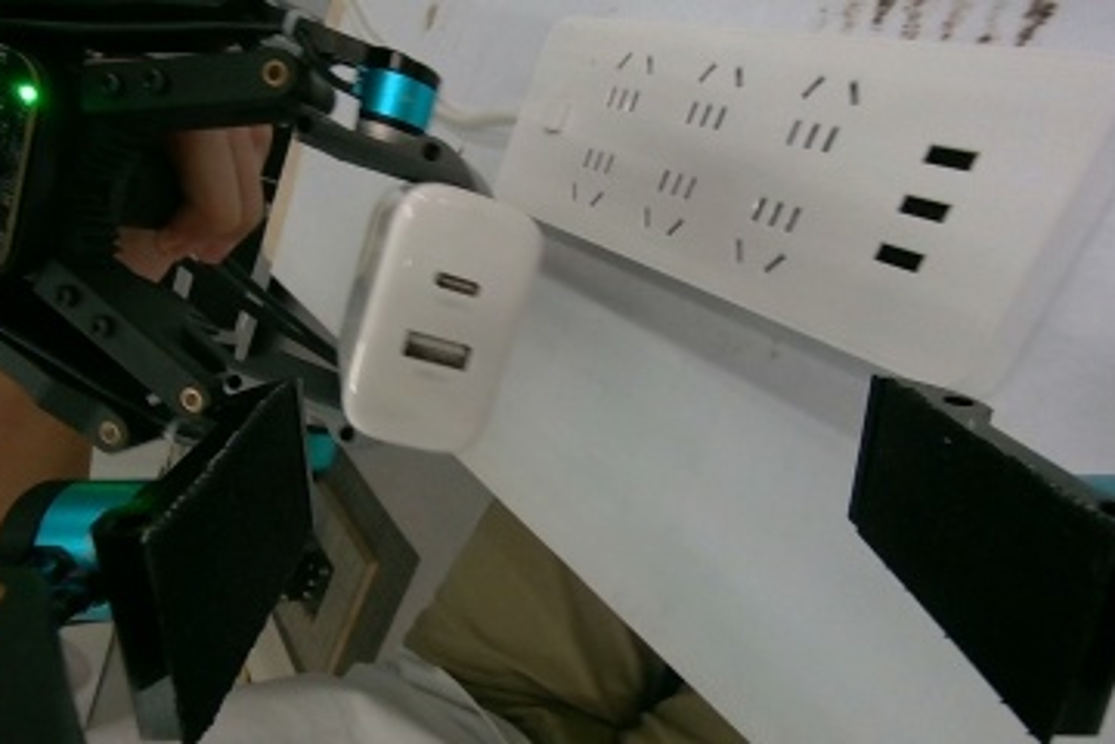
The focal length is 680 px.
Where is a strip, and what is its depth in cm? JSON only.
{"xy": [813, 187], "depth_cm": 20.2}
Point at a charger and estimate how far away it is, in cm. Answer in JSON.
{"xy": [435, 317], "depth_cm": 11.9}
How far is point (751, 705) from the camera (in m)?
0.226
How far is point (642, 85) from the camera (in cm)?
25.7
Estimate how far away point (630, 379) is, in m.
0.281
